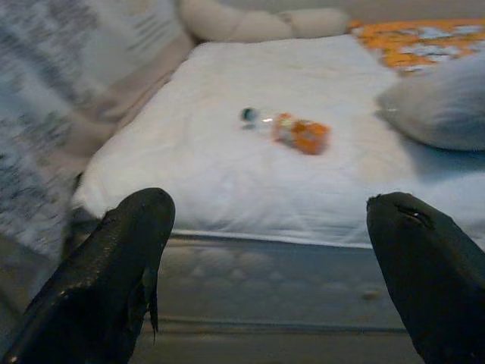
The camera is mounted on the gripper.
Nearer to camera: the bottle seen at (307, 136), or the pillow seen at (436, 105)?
The pillow.
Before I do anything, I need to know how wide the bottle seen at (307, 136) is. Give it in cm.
5.5 cm.
